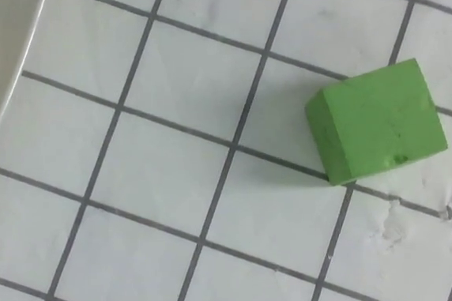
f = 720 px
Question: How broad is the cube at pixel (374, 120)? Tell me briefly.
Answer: The cube at pixel (374, 120) is approximately 4.6 cm in width.

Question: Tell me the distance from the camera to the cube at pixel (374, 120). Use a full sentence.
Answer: From the lens, the cube at pixel (374, 120) is about 25.3 cm away.

